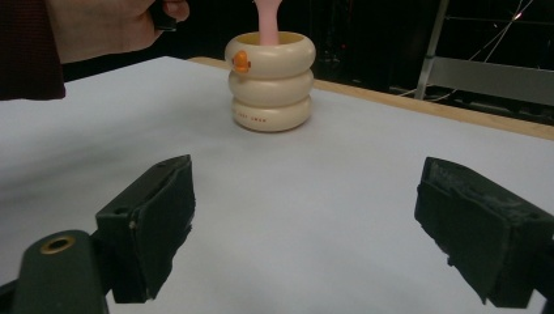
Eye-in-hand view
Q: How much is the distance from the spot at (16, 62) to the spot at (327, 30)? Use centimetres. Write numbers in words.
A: One hundred seventy-three centimetres.
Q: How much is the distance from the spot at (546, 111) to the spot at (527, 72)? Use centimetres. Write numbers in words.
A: Fifty-three centimetres.
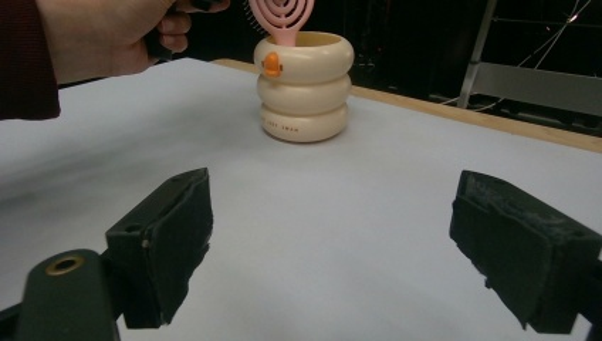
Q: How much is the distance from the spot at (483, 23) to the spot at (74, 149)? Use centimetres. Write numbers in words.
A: One hundred sixty-one centimetres.
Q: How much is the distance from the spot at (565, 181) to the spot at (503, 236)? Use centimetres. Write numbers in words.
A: Twenty-eight centimetres.
